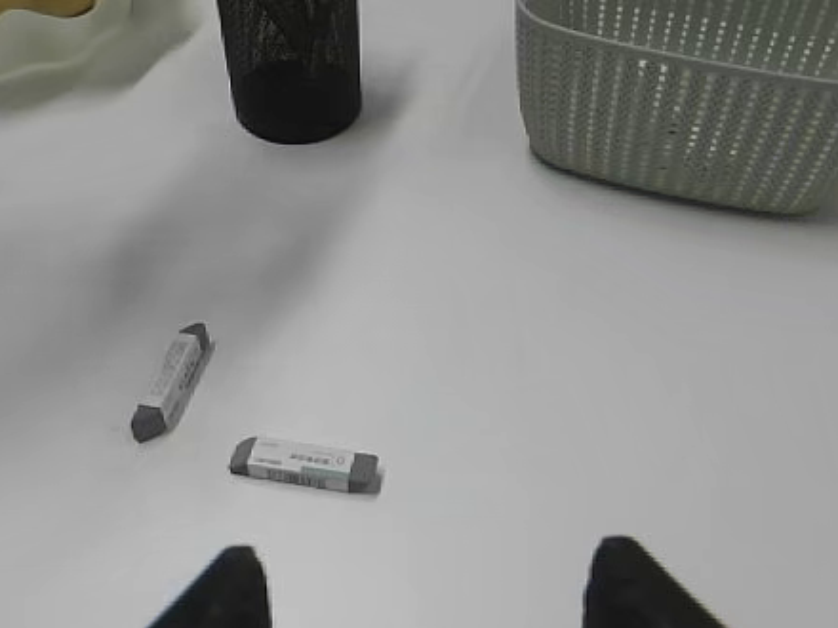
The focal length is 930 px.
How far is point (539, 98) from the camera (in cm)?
48.3
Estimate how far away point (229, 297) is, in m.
0.452
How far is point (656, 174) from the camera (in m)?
0.487
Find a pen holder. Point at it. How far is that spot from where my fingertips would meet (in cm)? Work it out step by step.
Where the fingertips would meet: at (433, 618), depth ≈ 12.1 cm
Pen holder: at (288, 65), depth ≈ 49.9 cm
Ahead = object depth - fingertip depth = 49.9 - 12.1 = 37.8 cm
Right of the fingertips ≈ -8.0 cm
Down from the fingertips ≈ -21.5 cm
Total distance = √(ahead² + right² + down²) = √(37.8² + (-8.0)² + (-21.5)²) = 44.2 cm
